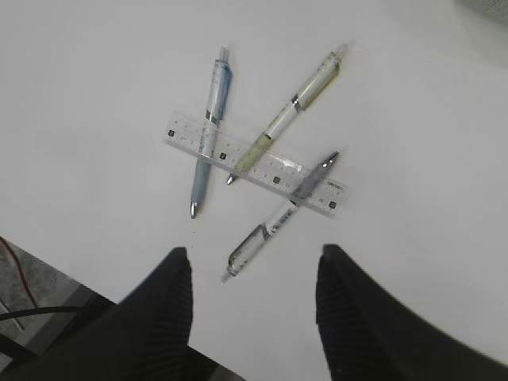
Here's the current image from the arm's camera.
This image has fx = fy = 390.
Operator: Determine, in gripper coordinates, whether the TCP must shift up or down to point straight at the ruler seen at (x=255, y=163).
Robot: down
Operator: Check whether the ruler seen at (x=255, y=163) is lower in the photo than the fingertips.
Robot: no
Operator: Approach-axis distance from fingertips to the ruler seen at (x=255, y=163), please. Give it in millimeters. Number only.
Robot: 206
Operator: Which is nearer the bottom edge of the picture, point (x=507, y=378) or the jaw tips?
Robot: point (x=507, y=378)
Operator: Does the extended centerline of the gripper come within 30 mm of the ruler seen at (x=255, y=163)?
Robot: no
